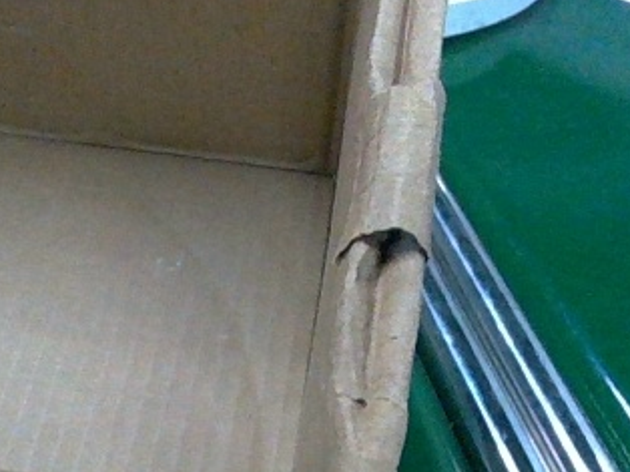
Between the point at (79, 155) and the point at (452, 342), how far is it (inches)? About 9.3in.
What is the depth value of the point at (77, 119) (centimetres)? 32.7cm.
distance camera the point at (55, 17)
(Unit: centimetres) Depth: 28.1cm.
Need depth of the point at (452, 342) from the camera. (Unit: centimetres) Maybe 46.0cm.
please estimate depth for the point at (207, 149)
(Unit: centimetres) I'd estimate 33.2cm.
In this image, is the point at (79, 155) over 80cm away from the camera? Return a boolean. False
